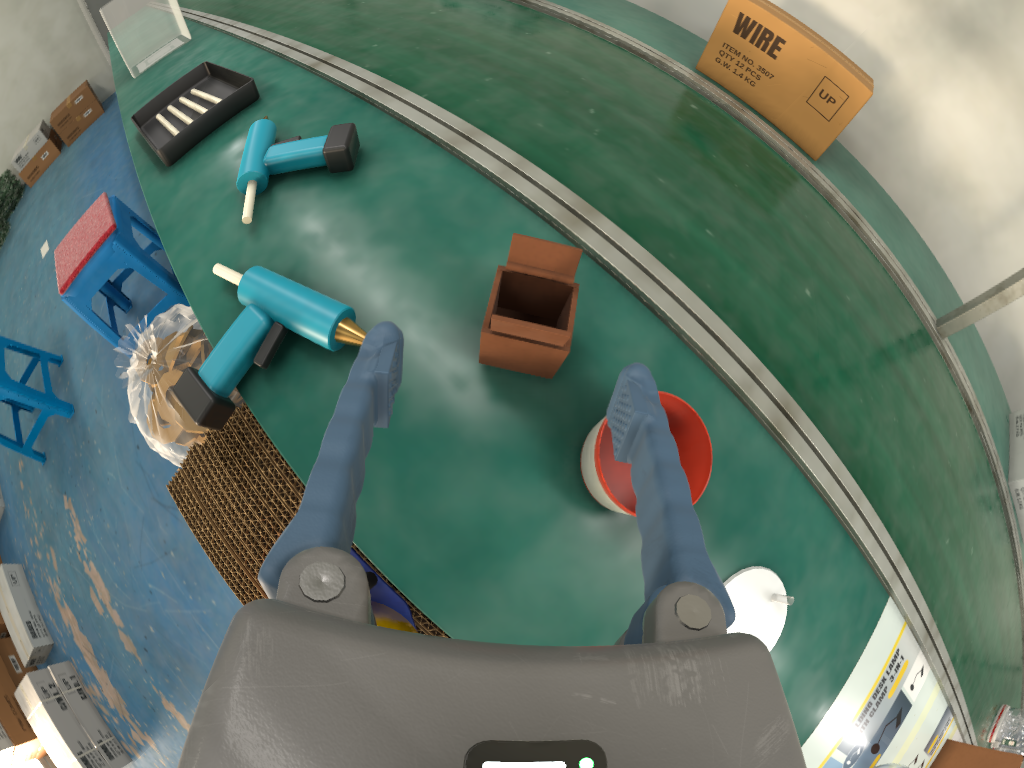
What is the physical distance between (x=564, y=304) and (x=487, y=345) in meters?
0.07

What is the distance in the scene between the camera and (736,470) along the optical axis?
0.31 meters

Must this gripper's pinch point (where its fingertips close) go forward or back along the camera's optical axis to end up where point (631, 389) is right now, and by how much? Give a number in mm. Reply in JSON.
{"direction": "back", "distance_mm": 19}

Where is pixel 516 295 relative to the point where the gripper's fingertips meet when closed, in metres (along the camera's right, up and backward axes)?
(0.004, 0.064, -0.122)

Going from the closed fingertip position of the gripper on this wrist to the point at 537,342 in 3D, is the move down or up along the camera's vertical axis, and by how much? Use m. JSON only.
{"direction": "up", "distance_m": 0.023}

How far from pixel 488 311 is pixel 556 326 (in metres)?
0.08

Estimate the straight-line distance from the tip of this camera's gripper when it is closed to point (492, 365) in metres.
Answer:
0.13

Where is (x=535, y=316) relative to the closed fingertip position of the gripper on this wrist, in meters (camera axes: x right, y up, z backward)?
(0.020, 0.052, -0.147)

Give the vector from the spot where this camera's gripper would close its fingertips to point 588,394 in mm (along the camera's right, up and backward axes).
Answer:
(63, -13, -136)

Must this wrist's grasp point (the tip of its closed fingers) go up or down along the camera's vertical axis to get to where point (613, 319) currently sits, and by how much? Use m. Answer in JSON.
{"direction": "up", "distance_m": 0.053}

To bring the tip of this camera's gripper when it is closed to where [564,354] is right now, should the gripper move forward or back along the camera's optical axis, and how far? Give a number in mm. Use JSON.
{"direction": "forward", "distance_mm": 85}

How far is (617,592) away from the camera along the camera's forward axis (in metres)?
0.27

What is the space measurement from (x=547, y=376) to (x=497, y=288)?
3.30 inches

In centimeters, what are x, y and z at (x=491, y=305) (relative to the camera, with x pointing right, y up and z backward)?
(-1.4, 5.3, -26.0)

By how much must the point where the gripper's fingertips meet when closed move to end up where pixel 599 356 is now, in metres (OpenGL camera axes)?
(0.075, 0.019, -0.147)

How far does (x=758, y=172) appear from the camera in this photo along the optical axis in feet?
1.47

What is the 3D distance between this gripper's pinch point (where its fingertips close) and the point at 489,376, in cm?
13.3

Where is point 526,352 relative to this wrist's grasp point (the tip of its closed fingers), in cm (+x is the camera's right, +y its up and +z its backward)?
(1.1, 1.8, -9.5)

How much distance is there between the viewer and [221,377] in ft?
0.84

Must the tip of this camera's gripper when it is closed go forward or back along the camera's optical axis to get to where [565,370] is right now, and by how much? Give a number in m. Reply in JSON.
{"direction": "forward", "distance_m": 0.140}
